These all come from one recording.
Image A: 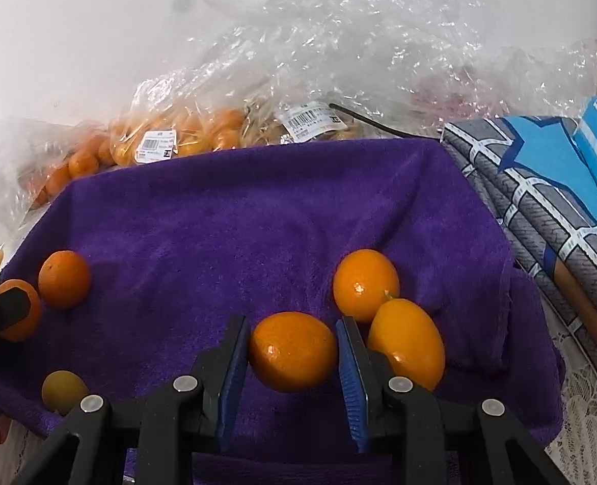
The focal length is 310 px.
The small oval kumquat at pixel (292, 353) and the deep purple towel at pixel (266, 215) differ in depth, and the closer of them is the small oval kumquat.
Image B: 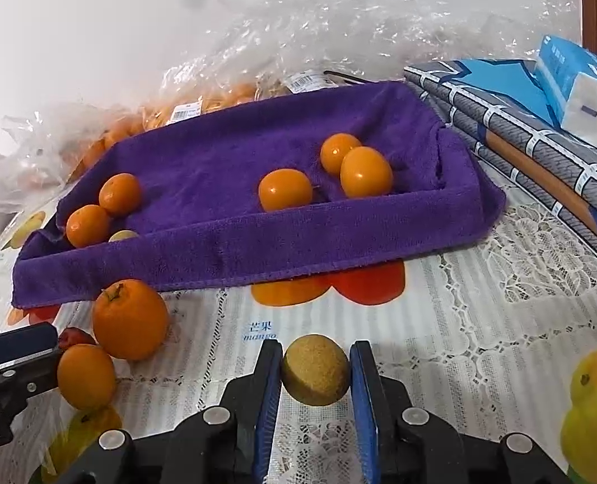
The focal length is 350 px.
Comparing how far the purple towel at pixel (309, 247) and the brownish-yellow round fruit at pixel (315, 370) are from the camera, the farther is the purple towel.
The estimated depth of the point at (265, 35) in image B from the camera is sixteen inches.
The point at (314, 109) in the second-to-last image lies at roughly ten inches from the camera.
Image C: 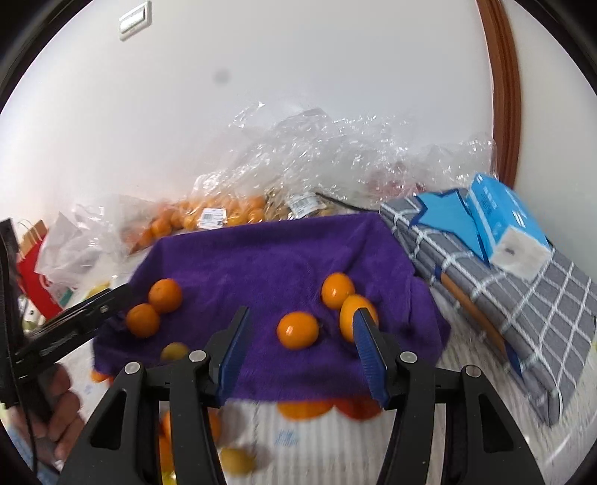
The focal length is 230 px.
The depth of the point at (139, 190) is seventeen inches.
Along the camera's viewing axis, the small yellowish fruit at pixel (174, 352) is seven inches out.
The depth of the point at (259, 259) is twelve inches.
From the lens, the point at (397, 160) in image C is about fourteen inches away.
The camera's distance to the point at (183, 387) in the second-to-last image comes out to six inches.
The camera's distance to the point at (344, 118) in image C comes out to fifteen inches.
